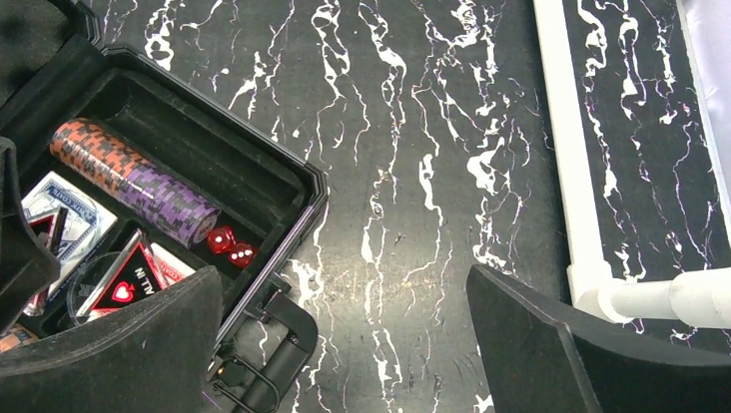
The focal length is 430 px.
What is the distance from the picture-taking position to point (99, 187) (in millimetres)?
324

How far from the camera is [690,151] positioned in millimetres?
438

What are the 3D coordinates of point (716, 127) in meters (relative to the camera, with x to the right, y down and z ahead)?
(0.360, -0.081, 0.455)

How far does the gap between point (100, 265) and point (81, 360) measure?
281 millimetres

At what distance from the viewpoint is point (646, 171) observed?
426 millimetres

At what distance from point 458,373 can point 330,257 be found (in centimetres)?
14.3

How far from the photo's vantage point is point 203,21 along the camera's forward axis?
0.413m

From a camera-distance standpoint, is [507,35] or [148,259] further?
[507,35]

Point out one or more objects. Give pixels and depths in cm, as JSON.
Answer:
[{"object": "open case", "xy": [237, 140], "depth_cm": 34.7}]

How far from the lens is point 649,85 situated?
1.488ft

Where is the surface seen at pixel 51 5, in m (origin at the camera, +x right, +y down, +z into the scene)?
(-0.237, -0.152, 0.320)

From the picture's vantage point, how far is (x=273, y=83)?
1.325ft

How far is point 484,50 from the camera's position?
1.447ft

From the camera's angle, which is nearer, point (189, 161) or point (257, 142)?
point (257, 142)

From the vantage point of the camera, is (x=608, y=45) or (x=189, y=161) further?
(x=608, y=45)

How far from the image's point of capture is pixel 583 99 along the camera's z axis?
0.439 meters

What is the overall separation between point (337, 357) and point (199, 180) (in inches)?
7.33

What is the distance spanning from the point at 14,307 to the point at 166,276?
0.333 feet
